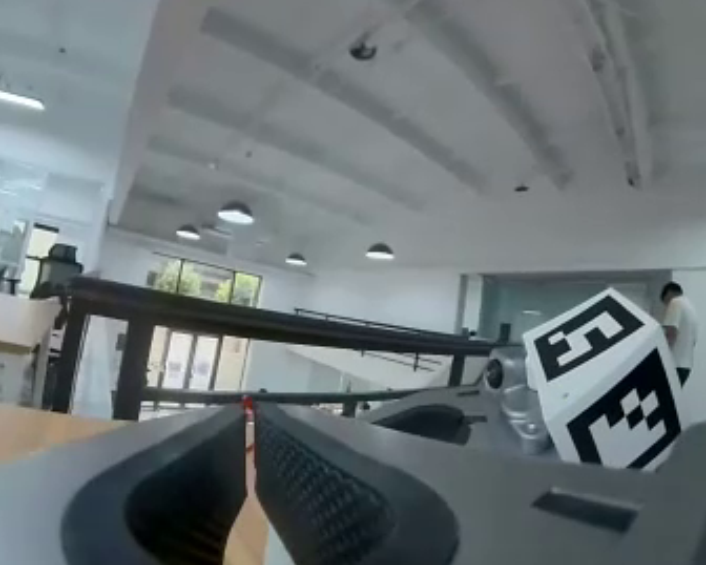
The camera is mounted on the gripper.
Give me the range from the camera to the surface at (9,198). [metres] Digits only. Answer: 2.86
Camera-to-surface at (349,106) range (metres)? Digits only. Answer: 3.83
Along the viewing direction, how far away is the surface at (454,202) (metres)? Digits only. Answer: 6.94
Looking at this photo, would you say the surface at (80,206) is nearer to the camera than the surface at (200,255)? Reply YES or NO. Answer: YES.
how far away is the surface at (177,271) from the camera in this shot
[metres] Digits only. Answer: 5.72
